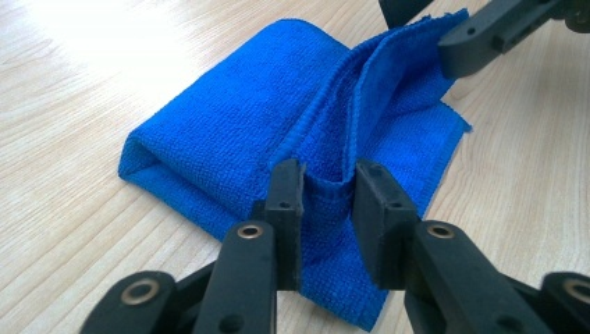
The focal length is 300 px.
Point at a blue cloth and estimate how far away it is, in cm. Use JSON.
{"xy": [322, 103], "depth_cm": 12.8}
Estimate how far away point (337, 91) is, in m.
0.137
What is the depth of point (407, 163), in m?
0.162
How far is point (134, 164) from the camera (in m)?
0.150
